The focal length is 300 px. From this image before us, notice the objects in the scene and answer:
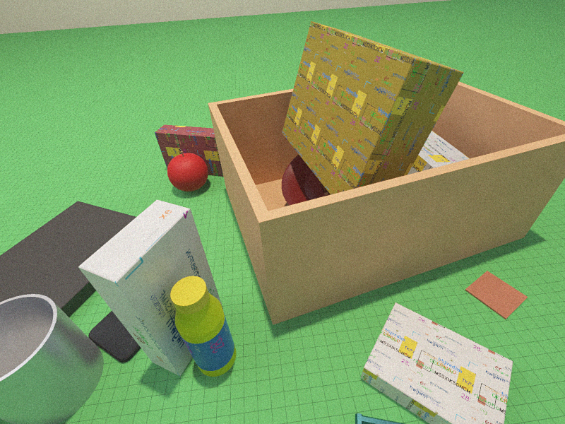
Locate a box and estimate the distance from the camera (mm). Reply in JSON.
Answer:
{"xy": [438, 372], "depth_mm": 288}

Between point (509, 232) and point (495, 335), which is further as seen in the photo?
point (509, 232)

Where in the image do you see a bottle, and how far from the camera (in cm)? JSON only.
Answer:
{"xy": [203, 326], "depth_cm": 26.2}

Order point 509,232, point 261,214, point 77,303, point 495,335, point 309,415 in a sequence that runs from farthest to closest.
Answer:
point 509,232
point 77,303
point 495,335
point 309,415
point 261,214

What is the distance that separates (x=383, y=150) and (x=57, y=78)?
149.3 cm

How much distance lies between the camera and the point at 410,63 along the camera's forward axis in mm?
255

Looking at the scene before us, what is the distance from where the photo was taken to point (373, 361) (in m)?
0.30

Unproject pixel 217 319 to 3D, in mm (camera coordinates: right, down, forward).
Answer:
(-59, 98, 273)

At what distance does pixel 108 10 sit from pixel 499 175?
285.7cm

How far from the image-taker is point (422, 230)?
13.55 inches

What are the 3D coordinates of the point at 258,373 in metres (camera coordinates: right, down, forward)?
(-0.026, 0.175, 0.322)

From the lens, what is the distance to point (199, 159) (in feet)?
1.83

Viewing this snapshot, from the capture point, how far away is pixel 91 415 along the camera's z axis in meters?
0.30

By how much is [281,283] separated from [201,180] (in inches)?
12.37

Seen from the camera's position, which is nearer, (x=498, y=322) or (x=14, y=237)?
(x=498, y=322)

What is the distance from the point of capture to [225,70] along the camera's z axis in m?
1.21

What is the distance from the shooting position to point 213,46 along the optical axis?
1.56 meters

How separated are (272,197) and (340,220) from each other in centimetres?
27.7

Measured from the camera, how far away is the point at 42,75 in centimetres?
128.3
